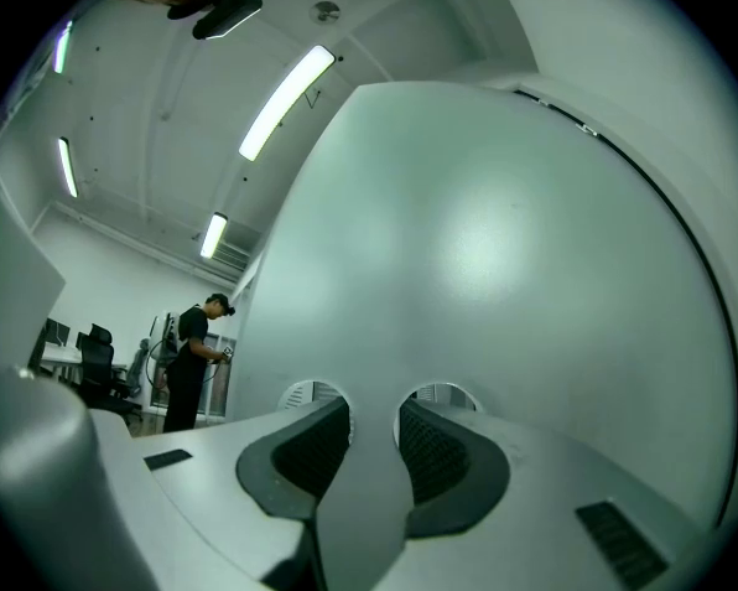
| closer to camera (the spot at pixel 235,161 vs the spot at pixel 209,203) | spot at pixel 235,161 |
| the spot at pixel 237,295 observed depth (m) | 3.0 |
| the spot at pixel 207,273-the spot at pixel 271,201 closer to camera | spot at pixel 271,201 |
